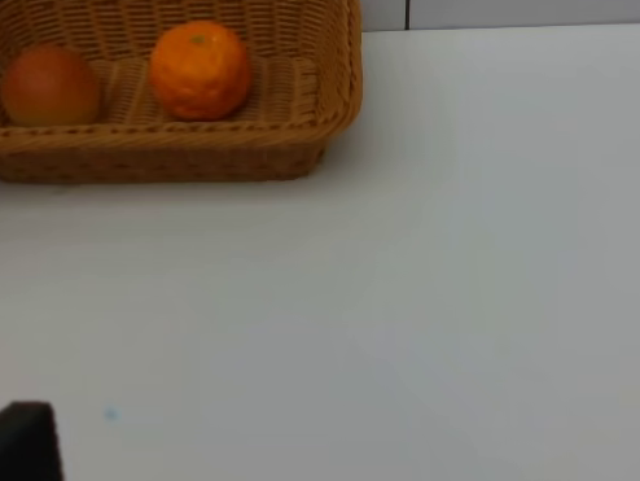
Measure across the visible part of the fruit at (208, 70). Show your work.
Physical size ≈ 7.1 cm
Endpoints: (149, 70), (250, 70)
Size in pixels = 250 − 149 = 101 px
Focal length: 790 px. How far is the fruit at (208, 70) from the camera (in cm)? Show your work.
Distance from the camera = focal length × physical size ÷ size in pixels = 790 × 7.1 ÷ 101 = 55.5 cm
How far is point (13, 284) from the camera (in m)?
0.494
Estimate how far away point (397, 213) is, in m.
0.525
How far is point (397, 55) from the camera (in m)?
0.649
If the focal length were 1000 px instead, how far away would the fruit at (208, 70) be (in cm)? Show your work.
Distance from the camera = focal length × physical size ÷ size in pixels = 1000 × 7.1 ÷ 101 = 70.3 cm
